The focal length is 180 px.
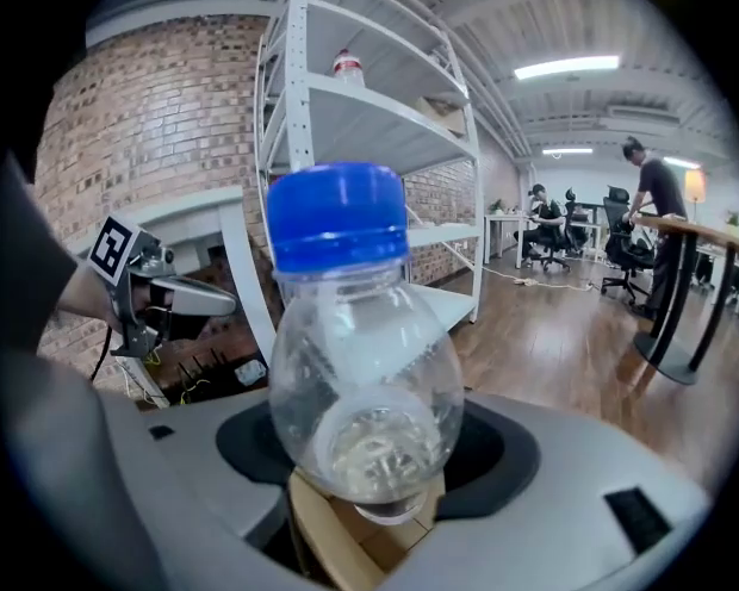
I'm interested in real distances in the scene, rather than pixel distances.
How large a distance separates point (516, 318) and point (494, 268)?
143.8 cm

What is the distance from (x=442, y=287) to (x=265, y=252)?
1578 millimetres

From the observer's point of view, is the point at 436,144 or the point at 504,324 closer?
the point at 436,144

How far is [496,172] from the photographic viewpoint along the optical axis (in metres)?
2.565

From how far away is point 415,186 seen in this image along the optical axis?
1.344m

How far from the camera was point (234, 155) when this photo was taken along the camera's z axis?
0.618 meters

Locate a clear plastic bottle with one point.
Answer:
(359, 389)

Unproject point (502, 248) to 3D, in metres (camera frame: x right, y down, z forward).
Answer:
(2.629, -0.937, 3.021)

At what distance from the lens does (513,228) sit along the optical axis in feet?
10.314

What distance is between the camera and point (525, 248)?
82.47 inches

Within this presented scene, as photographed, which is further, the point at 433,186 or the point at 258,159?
the point at 433,186

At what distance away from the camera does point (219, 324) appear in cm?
75.0

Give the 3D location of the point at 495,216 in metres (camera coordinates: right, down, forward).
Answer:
(1.829, -1.161, 2.179)

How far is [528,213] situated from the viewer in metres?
2.069

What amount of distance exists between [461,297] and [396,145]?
898mm

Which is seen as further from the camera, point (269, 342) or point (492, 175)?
point (492, 175)

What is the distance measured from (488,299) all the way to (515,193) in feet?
14.272

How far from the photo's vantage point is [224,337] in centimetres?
77.3
